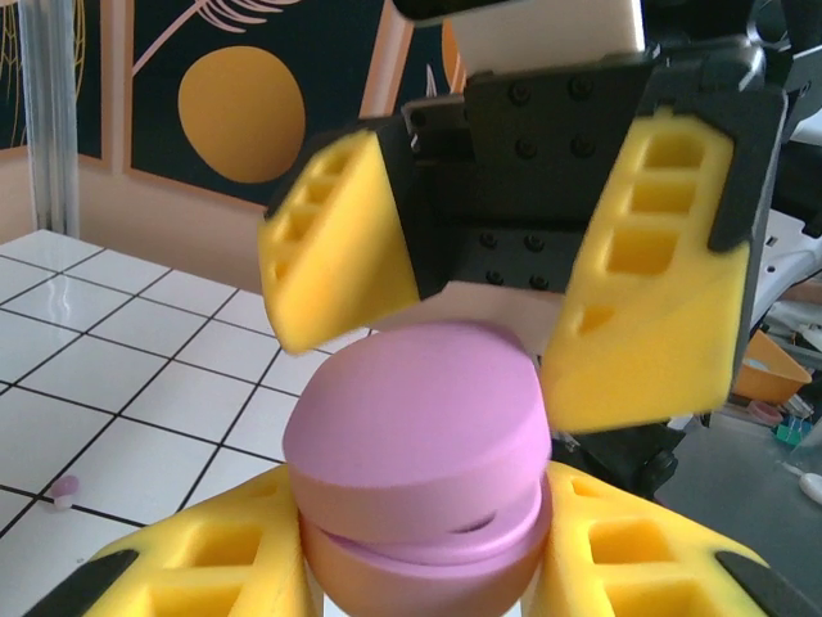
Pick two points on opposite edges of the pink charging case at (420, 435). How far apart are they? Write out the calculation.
Real size ~ 3.6 cm
Opposite edges: (290, 472), (542, 402)
Size in the image = sqrt((542 - 290)**2 + (472 - 402)**2) = 262 px
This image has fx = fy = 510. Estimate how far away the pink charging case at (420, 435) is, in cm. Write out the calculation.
Depth = focal length * real size / size in the image = 510 * 3.6 / 262 = 7.0 cm
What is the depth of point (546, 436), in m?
0.071
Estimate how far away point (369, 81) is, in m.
0.663
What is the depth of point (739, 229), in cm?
8.0
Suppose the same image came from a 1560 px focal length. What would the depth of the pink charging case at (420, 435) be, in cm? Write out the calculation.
Depth = focal length * real size / size in the image = 1560 * 3.6 / 262 = 21.4 cm
